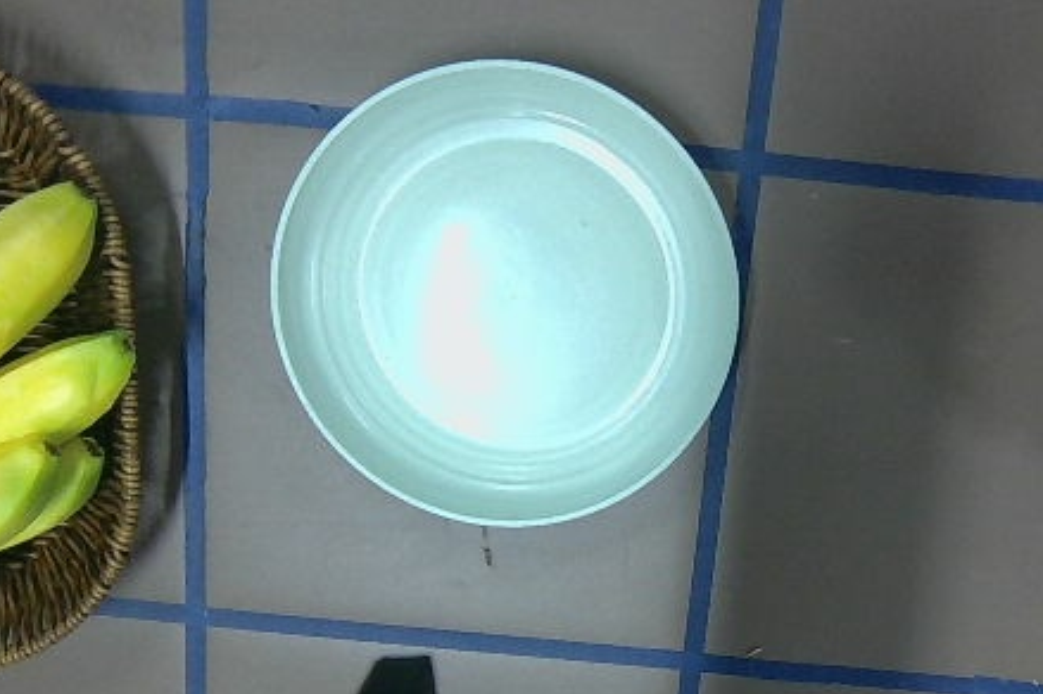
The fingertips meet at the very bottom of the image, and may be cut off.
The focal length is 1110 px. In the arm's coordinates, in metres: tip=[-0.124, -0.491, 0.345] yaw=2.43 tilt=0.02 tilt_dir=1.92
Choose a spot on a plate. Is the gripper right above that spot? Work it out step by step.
Plate: pixel (504, 281)
Spot straight below the gripper: (717, 338)
Error right in the picture ≈ -0.091 m
Error up in the picture ≈ 0.024 m
Picture right, in the arm's axes = (cos(yaw), sin(yaw)) = (cos(2.43), sin(2.43)) = (-0.757, 0.653)
Picture up, in the arm's axes = (-sin(yaw), cos(yaw)) = (-0.653, -0.757)
Move = error right · picture right + error up · picture up = -0.091 · (-0.757, 0.653) + 0.024 · (-0.653, -0.757) = (0.053, -0.078) m
Goal = tip + move = (-0.124, -0.491) + (0.053, -0.078) = (-0.071, -0.569) m
Length of the move = √(0.053² + (-0.078)²) = 0.094 m
Lined up (within 0.02 m)? 0.094 ≥ 0.02, so no
